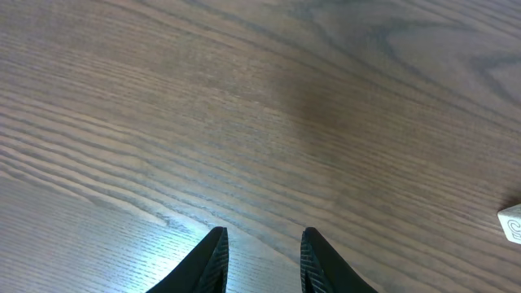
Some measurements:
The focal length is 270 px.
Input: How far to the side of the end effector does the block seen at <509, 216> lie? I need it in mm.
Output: right by 237 millimetres
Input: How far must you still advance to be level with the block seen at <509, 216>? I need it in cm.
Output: 12.7 centimetres
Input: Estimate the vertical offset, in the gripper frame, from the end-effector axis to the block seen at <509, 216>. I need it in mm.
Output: down by 98 millimetres
